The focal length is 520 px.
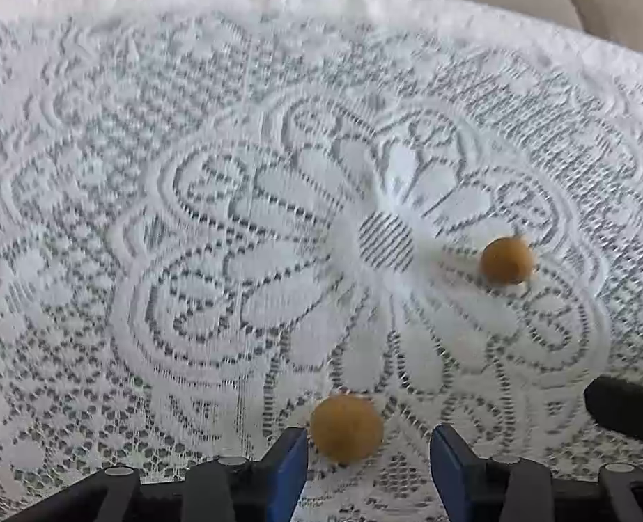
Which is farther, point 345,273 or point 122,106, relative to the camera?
point 122,106

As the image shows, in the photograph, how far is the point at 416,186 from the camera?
0.280 m

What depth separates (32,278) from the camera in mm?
222

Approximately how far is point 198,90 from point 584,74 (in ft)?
1.034

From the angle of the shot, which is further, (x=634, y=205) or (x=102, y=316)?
(x=634, y=205)

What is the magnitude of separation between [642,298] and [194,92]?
0.967 ft

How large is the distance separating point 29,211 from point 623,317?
0.323 meters

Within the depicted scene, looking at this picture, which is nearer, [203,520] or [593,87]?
[203,520]

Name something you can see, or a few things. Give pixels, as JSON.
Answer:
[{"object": "white lace tablecloth", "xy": [88, 241]}]

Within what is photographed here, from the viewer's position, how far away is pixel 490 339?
0.764ft

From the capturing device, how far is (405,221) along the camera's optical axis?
10.35 inches

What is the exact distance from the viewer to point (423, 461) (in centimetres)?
19.7

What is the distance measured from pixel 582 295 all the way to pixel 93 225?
0.255 m

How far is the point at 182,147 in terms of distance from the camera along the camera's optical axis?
0.276m

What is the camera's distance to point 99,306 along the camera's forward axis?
219mm

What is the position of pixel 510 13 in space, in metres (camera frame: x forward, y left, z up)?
(0.432, -0.172, 0.240)

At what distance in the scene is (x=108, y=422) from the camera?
0.191 meters

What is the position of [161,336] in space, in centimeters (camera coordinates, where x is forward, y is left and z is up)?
(21.5, 6.9, -3.1)
